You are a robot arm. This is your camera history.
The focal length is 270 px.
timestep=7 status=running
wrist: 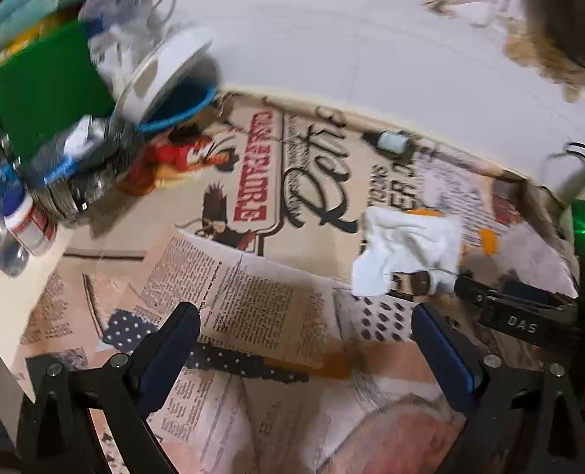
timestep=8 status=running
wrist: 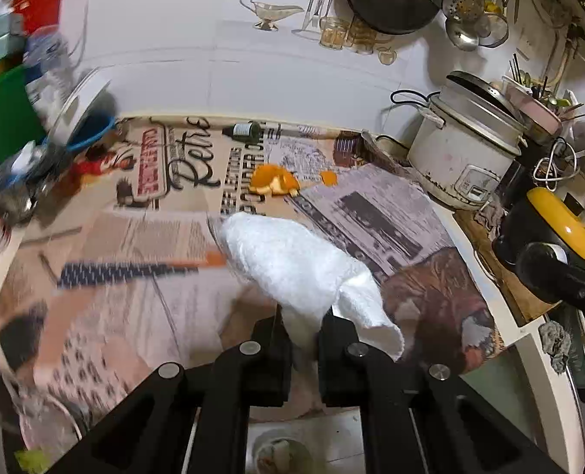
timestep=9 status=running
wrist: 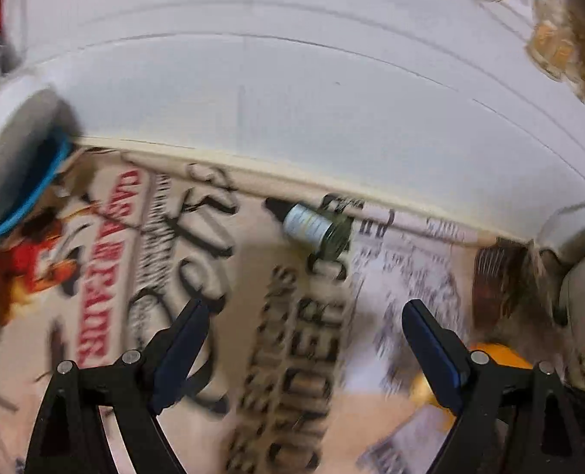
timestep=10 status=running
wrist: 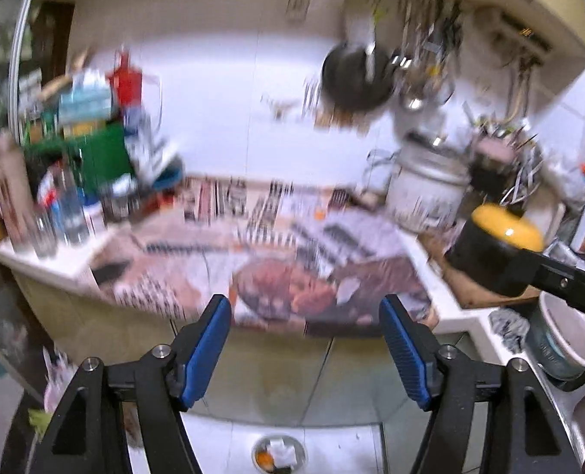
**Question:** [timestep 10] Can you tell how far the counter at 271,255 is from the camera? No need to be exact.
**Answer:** About 23 inches

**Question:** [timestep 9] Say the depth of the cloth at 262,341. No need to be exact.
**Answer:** About 8 inches

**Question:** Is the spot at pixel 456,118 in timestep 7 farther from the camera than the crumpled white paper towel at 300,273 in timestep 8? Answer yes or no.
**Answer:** Yes

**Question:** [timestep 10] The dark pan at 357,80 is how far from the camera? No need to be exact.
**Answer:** About 26 inches

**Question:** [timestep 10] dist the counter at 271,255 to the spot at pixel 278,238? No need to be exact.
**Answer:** About 3 inches

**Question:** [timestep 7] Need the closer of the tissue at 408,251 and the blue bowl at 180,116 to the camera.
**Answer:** The tissue

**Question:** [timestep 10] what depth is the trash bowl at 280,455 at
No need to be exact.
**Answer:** About 28 inches

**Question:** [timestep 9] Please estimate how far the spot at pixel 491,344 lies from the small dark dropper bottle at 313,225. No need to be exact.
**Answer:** About 10 inches

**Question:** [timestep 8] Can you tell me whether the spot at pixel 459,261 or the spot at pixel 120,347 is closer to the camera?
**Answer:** The spot at pixel 120,347

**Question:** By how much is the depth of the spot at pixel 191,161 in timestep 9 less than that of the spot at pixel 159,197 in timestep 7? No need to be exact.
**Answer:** 2 inches

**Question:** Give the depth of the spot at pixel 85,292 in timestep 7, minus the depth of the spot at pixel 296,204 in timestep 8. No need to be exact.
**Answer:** -8 inches

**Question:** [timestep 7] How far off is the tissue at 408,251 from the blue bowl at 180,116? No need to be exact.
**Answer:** About 14 inches

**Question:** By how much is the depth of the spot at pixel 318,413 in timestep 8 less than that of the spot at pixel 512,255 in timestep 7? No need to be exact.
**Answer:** 3 inches

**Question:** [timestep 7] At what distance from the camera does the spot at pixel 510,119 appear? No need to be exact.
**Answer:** About 12 inches

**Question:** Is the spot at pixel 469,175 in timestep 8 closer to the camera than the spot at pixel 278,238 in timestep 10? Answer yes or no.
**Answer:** Yes

